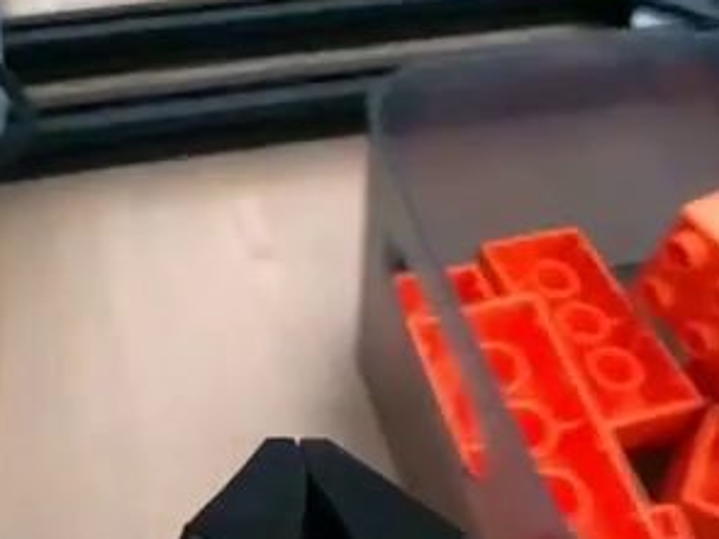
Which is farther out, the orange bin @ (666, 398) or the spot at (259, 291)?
spot at (259, 291)

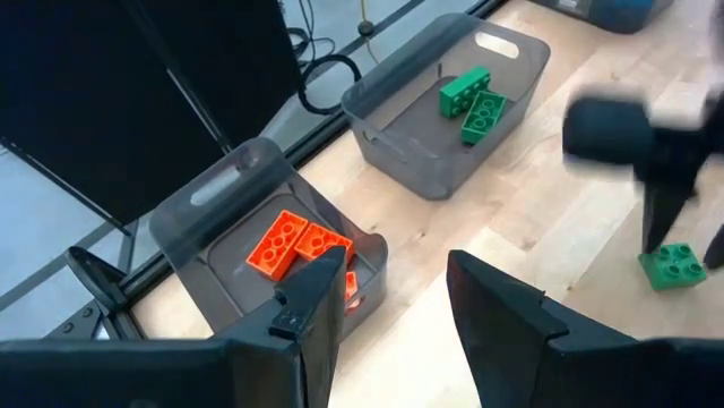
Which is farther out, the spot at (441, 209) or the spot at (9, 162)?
spot at (9, 162)

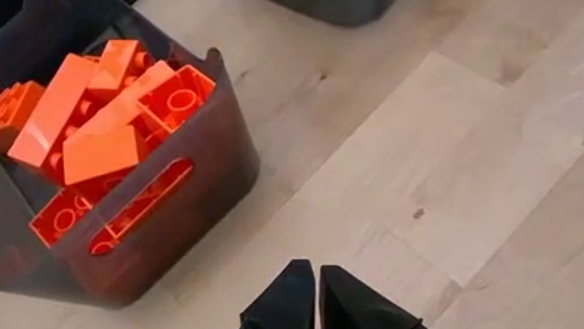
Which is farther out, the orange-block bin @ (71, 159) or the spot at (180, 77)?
spot at (180, 77)

